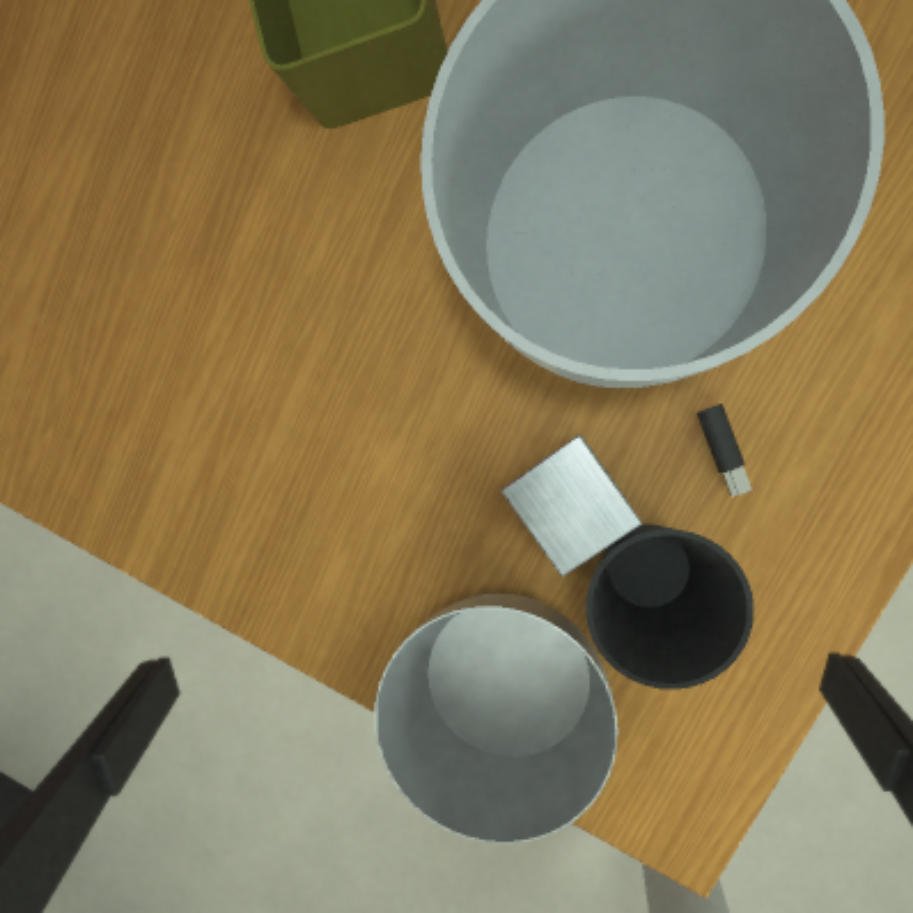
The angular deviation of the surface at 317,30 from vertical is 90°.
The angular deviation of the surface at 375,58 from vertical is 0°.
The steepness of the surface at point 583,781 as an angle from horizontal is 84°.
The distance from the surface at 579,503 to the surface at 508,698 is 184 millimetres.
